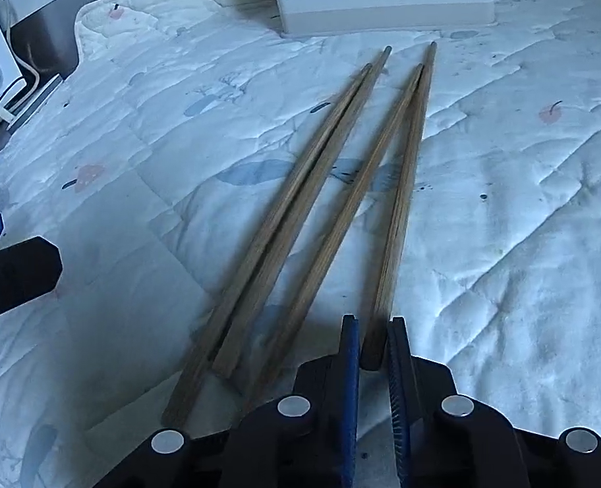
Camera-to-pixel (267, 303) range (millimetres)? -> 150 millimeters.
How far away does pixel (400, 151) sit from the point where this was shot (millimetres)? -> 186 millimeters.
Between pixel (153, 416) and pixel (358, 145), how far is it (millimetres)? -> 155 millimeters.
